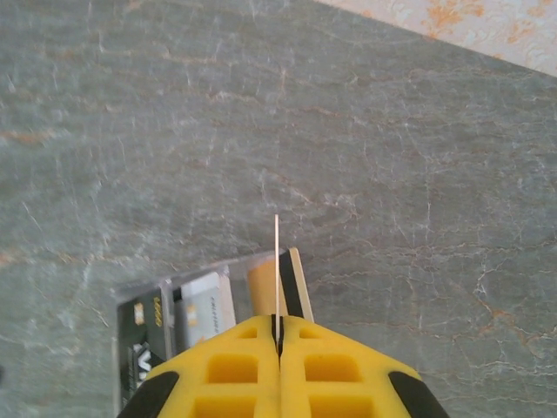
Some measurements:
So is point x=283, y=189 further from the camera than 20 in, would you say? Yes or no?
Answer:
No
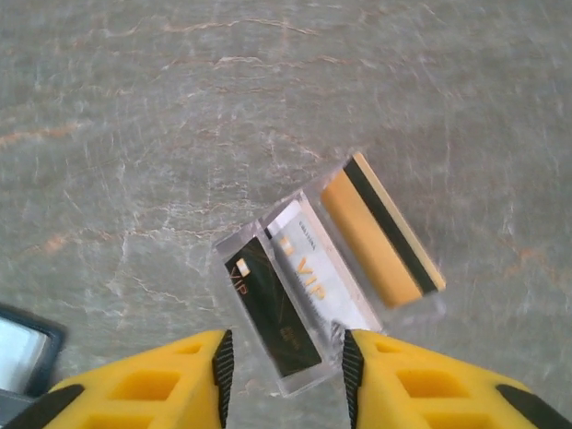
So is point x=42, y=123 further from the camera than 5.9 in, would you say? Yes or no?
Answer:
Yes
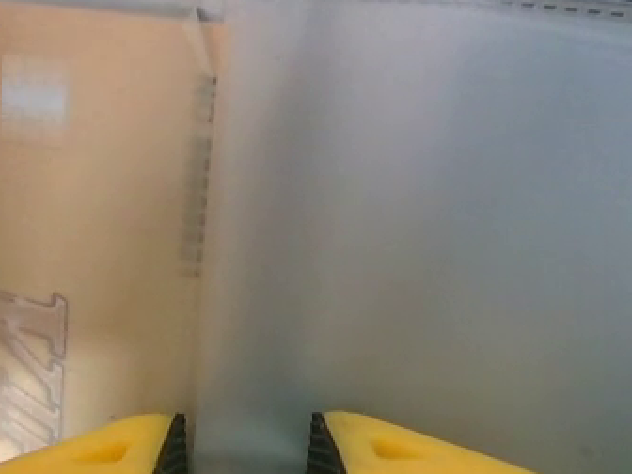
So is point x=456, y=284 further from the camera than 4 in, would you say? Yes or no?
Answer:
No
